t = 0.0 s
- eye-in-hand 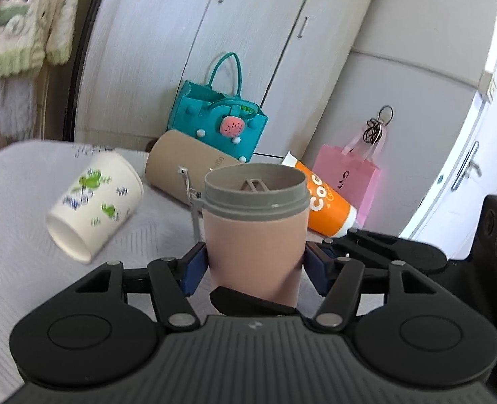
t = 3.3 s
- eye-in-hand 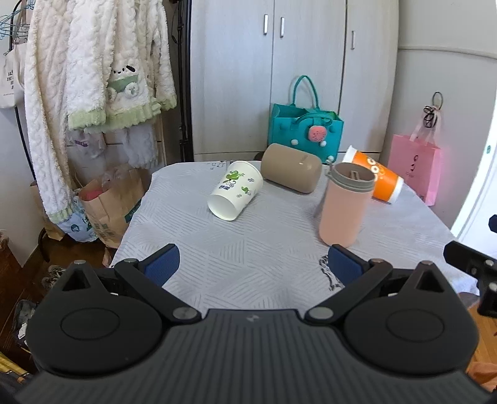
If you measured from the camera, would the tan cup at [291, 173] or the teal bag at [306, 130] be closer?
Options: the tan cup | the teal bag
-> the tan cup
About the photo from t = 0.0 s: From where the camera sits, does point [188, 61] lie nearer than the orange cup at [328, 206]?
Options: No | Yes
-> No
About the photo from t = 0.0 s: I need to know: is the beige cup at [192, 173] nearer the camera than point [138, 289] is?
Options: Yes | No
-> No
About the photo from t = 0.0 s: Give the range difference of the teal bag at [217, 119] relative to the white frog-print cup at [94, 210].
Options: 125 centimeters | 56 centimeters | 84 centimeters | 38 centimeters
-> 56 centimeters
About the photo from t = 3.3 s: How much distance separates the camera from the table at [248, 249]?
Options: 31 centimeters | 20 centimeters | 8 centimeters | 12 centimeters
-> 31 centimeters
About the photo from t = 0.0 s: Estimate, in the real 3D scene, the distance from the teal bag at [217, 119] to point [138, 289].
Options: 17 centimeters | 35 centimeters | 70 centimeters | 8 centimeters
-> 70 centimeters
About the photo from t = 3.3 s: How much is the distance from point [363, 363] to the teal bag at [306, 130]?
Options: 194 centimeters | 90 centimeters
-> 90 centimeters
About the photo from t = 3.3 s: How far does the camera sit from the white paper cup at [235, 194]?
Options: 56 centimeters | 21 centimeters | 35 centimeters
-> 35 centimeters
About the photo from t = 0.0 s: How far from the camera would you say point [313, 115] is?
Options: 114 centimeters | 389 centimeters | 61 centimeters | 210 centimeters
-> 114 centimeters
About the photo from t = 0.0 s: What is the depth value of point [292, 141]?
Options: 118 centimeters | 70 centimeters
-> 118 centimeters
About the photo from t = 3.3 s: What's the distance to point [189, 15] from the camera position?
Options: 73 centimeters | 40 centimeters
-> 73 centimeters
